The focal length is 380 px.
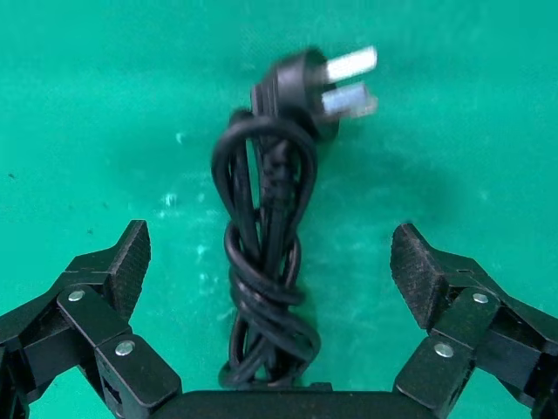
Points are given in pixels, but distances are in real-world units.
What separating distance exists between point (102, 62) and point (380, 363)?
0.638 ft

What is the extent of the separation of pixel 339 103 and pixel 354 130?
3.2cm

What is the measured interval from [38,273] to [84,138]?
0.075 meters

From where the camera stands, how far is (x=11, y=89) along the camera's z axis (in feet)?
0.540

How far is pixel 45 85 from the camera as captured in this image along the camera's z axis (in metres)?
0.164

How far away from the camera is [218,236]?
0.586ft

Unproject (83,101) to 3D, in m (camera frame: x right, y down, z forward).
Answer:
(-0.089, -0.049, 0.166)

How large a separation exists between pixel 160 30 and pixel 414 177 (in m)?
0.128

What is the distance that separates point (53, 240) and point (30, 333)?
0.100 meters

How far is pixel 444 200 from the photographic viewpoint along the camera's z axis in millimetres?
176

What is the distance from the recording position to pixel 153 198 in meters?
0.175

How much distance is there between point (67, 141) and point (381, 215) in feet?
0.489

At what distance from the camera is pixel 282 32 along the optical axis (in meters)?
0.160

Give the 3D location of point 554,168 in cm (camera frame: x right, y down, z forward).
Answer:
(11.8, -1.8, 17.3)

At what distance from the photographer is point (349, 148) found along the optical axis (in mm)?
171

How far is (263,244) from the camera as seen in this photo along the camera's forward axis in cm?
15.2

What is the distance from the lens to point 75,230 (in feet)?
0.584

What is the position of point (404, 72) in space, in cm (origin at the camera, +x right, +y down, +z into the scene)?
(5.2, -5.7, 16.5)
